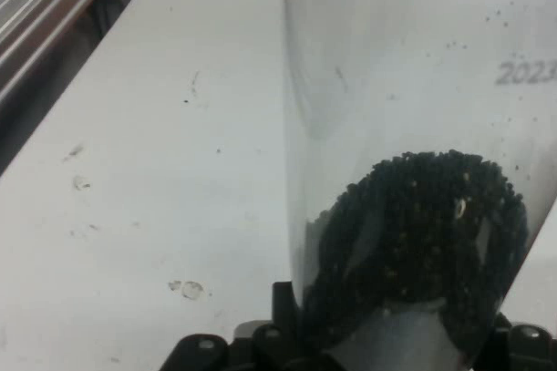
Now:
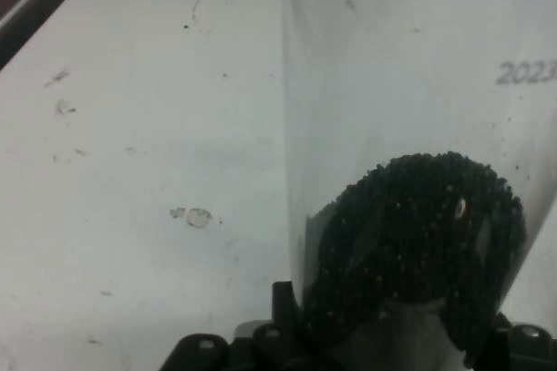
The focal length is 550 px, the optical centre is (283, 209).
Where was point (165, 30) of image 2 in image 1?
[167, 104]
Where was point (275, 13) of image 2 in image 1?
[265, 87]
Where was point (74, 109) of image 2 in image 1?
[88, 185]
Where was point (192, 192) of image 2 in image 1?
[187, 266]
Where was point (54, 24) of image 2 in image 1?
[69, 97]
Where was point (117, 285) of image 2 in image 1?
[123, 352]
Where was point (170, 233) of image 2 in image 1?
[168, 305]
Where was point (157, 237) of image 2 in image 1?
[157, 308]
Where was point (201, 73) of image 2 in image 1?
[198, 148]
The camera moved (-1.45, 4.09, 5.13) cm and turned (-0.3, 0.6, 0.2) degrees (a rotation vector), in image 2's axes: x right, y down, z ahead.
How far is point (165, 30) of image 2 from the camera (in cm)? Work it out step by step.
Match in image 1: (167, 104)
Lens distortion: small
Without the rotation = (167, 104) rotated by (0.3, -0.6, -0.2) degrees = (160, 101)
Shift in y = 101 − 30 = 71 px
Pixels from centre = 101 − 209 = -108 px
Depth = (focal length × move down − pixels from centre × move ahead) / shift = (550 × 4.09 − (-108) × 5.13) / 71 = (2249.5 − (-554.04)) / 71 = 2803.54 / 71 = 39.5 cm
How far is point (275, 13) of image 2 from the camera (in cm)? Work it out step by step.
Match in image 1: (265, 87)
Lens distortion: small
Without the rotation = (265, 87) rotated by (0.3, -0.6, -0.2) degrees = (259, 84)
Shift in y = 84 − 13 = 71 px
Pixels from centre = 84 − 209 = -125 px
Depth = (focal length × move down − pixels from centre × move ahead) / shift = (550 × 4.09 − (-125) × 5.13) / 71 = (2249.5 − (-641.25)) / 71 = 2890.75 / 71 = 40.7 cm
